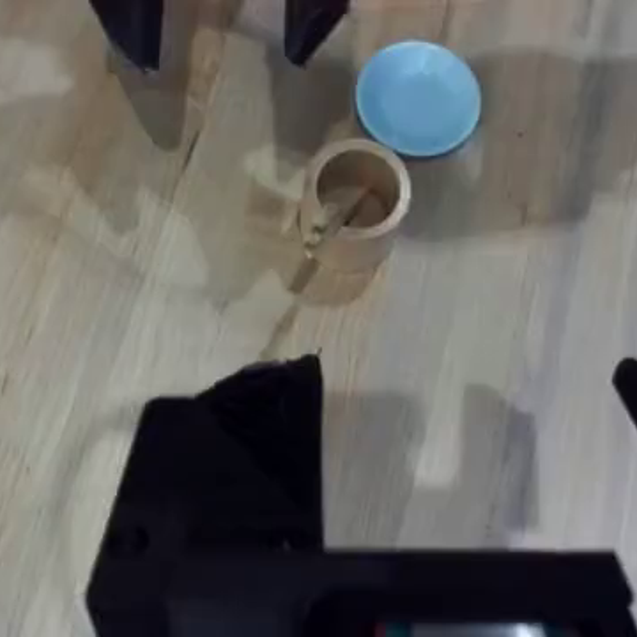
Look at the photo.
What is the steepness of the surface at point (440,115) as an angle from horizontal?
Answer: around 7°
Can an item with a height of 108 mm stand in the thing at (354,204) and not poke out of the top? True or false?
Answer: false
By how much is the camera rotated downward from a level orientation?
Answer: around 77°
